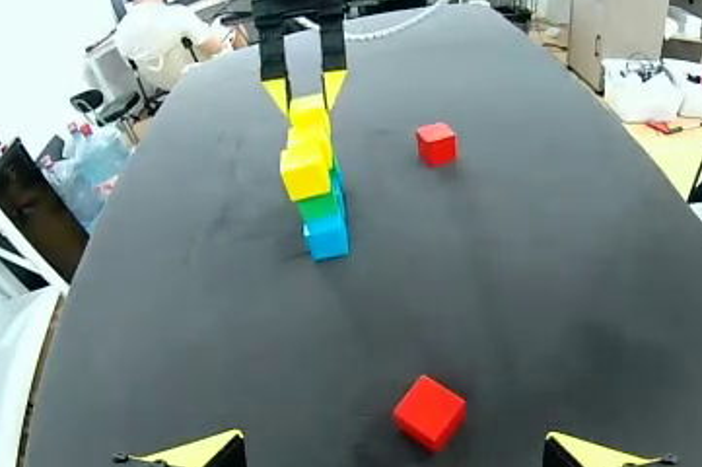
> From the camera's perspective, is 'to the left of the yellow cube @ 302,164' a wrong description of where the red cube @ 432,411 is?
yes
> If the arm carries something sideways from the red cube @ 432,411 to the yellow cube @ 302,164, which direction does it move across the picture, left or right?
left
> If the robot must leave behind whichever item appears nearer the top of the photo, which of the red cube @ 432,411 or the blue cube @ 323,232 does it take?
the red cube
